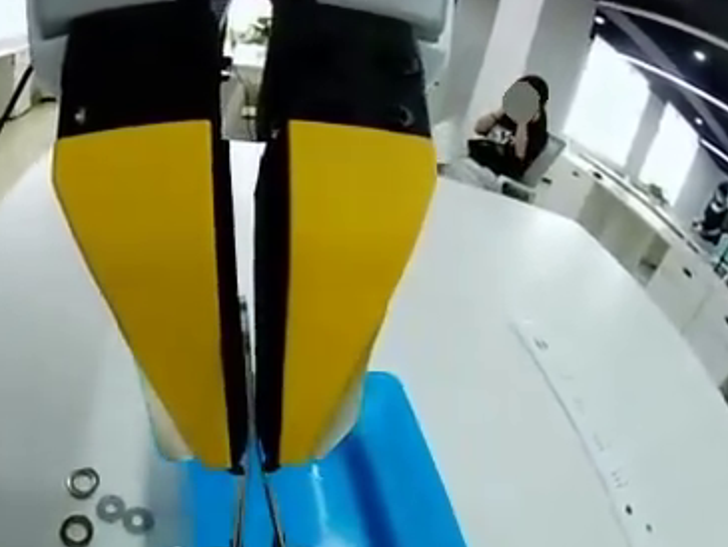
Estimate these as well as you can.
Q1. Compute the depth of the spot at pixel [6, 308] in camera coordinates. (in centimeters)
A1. Close to 24.1 cm.

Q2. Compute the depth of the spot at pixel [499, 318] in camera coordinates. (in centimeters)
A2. Close to 44.9 cm.

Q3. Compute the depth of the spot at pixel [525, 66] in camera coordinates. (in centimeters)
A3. Close to 353.0 cm.

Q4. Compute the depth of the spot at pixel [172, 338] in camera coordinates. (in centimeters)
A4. Close to 4.8 cm.

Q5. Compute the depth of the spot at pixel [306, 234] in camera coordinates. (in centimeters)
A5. Close to 5.3 cm.

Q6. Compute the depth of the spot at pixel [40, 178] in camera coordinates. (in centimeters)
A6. Close to 42.9 cm.

